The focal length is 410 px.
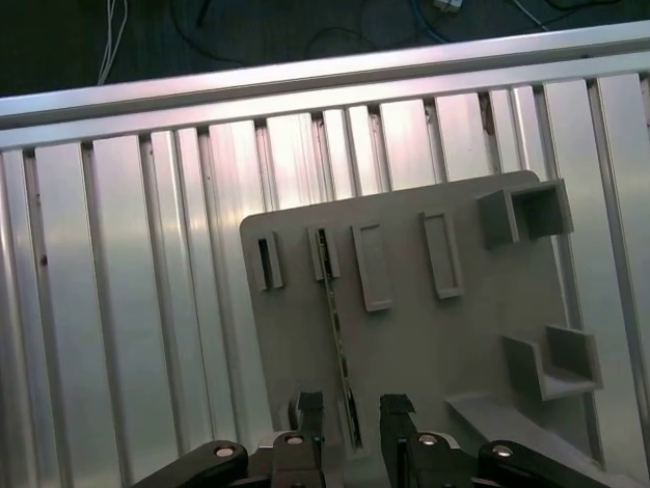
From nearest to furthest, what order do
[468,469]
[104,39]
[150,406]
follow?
[468,469]
[150,406]
[104,39]

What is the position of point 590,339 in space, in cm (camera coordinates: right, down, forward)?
(15.6, 5.6, 23.9)

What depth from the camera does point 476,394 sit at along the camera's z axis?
269 mm

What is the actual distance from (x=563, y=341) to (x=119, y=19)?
1.309 m

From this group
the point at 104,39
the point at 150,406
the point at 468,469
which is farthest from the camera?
the point at 104,39

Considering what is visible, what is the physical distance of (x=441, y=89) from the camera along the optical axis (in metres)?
0.289

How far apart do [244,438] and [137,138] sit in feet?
0.711

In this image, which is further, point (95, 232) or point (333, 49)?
point (333, 49)

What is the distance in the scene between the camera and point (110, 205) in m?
0.280

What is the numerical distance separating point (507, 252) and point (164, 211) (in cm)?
23.4

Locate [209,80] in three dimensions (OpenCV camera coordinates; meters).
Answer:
(-0.080, -0.113, 0.283)

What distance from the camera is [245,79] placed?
285 millimetres

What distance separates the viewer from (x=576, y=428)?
273 millimetres

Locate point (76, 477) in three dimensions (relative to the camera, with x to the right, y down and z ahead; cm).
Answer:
(-16.5, 15.5, 26.7)

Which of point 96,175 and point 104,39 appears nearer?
point 96,175

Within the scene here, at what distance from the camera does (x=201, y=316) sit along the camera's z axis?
0.909ft

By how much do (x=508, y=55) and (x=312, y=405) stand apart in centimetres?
27.7

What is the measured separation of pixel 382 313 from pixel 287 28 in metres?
1.075

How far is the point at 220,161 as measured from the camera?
0.284 metres

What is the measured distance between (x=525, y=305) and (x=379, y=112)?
16.6 cm

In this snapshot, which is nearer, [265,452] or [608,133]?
[265,452]

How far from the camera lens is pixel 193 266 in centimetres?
27.9

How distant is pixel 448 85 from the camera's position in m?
0.289
